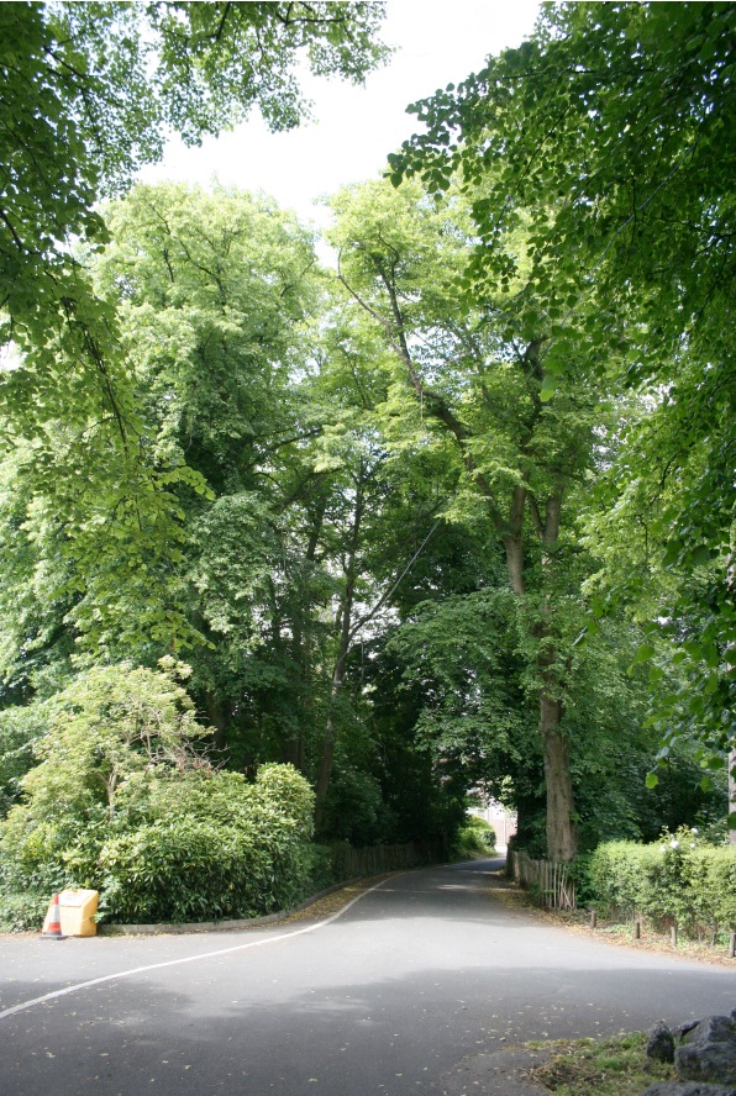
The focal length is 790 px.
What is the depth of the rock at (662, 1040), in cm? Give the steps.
Endpoints: (662, 1022), (662, 1063)
True size ≈ 28.0 cm
Size in pixels = 1063 − 1022 = 41 px
Depth = focal length × true size ÷ size in pixels = 790 × 28.0 ÷ 41 = 539.5 cm
